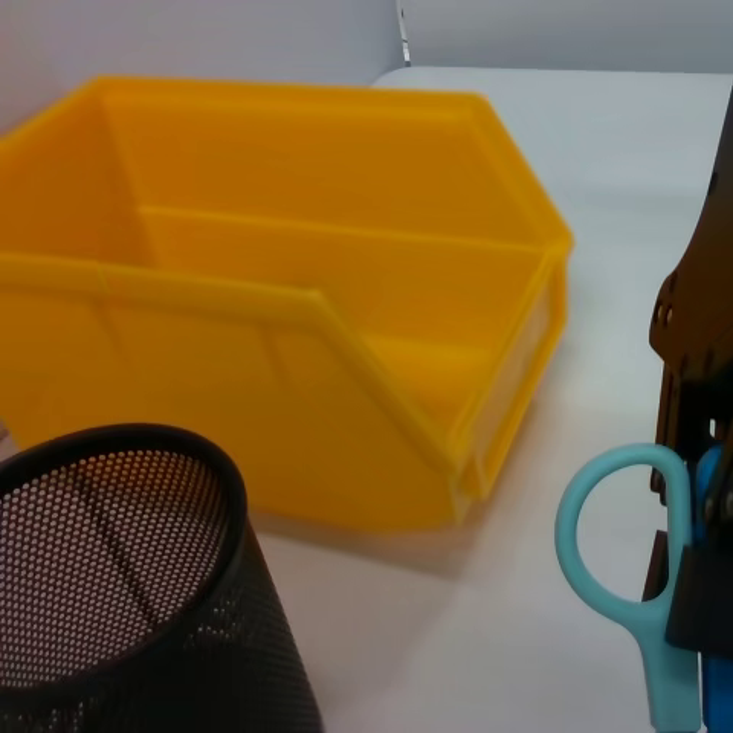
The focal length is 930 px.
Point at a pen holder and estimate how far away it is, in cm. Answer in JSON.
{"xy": [130, 561], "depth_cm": 27.4}
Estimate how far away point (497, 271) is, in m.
0.393
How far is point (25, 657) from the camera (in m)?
0.260
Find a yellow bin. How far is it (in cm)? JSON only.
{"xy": [307, 275], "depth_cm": 43.0}
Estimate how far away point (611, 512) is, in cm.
34.6
